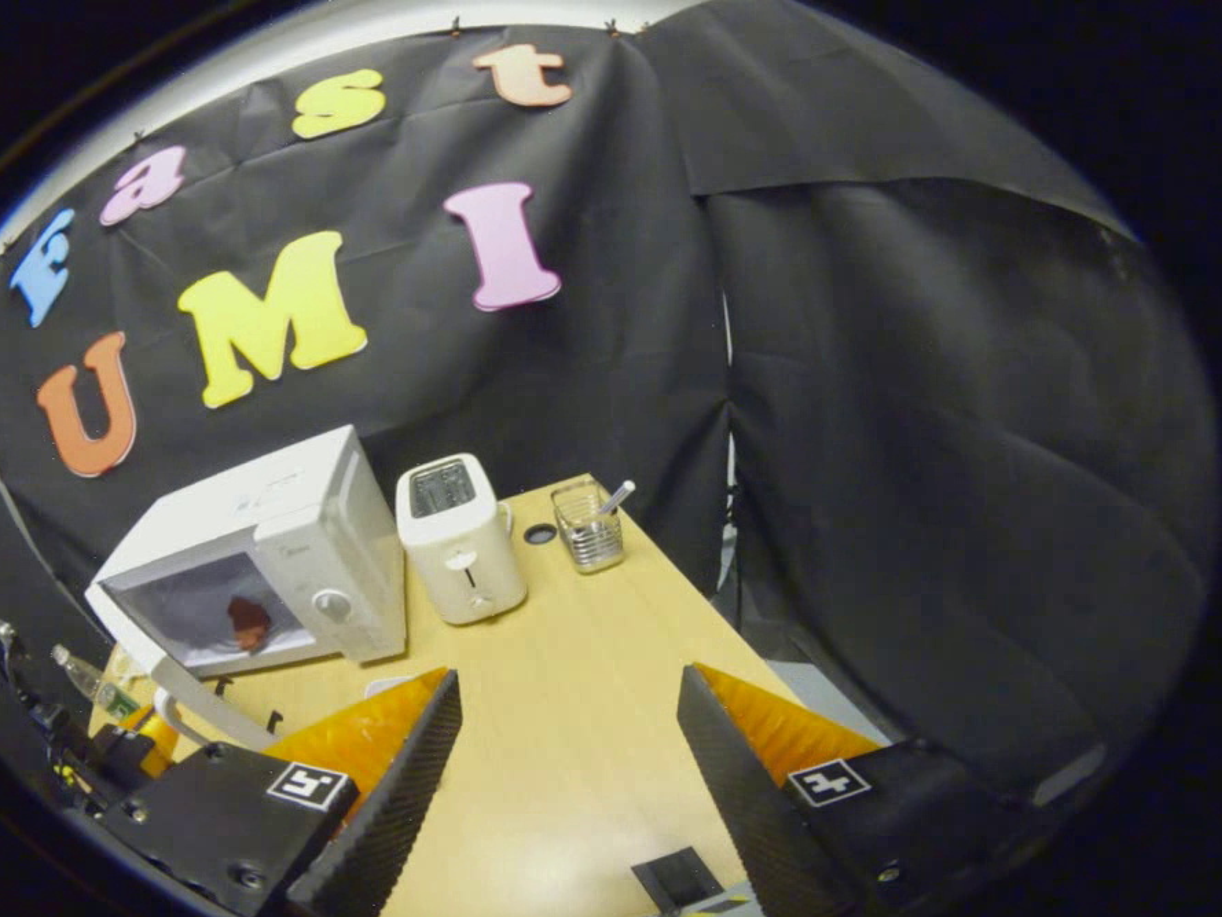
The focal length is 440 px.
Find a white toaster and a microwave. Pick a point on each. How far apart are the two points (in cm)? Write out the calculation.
White toaster: pixel (452, 520), depth ≈ 48.6 cm
Microwave: pixel (250, 582), depth ≈ 61.8 cm
Difference in the image plane ≈ 42.8 cm
Depth difference = 61.8 − 48.6 = 13.2 cm
Distance = √(difference in the image plane² + depth difference²) = √(42.8² + 13.2²) = 44.8 cm
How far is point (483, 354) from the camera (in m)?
0.781
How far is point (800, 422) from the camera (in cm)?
75.7
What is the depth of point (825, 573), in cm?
84.0
